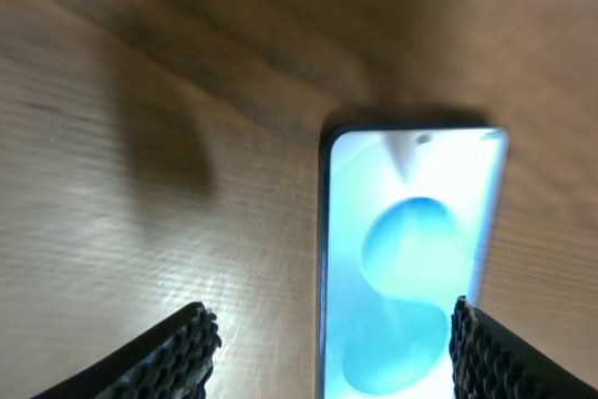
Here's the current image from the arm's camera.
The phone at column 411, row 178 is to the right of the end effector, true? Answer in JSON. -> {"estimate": true}
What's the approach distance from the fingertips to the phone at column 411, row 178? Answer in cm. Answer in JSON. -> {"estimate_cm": 5.6}
